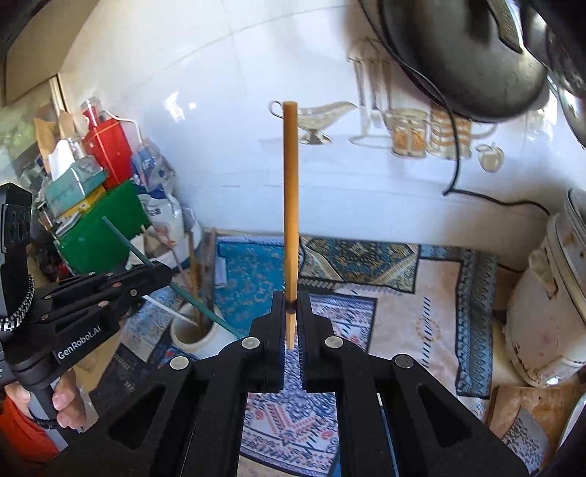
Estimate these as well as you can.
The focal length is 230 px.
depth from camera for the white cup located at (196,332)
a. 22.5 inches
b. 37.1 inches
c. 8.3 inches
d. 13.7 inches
d
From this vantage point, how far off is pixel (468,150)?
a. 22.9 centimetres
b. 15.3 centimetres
a
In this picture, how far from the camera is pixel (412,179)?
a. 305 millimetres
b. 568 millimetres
a
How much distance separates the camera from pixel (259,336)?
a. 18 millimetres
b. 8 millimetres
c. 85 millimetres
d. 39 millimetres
c
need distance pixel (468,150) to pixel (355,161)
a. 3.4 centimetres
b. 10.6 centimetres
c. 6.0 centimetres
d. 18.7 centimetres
d
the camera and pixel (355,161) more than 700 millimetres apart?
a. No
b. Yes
a
